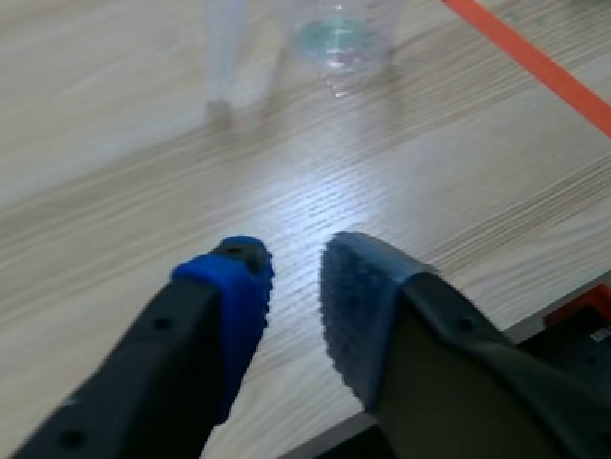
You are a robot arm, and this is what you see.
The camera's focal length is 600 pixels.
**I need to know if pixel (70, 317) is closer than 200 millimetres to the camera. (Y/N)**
N

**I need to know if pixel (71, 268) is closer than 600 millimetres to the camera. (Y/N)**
Y

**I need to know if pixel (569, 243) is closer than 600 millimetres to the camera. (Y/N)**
Y

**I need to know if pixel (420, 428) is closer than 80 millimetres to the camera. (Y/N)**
N

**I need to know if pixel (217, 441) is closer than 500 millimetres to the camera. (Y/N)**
Y

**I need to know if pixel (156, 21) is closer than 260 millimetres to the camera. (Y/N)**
N

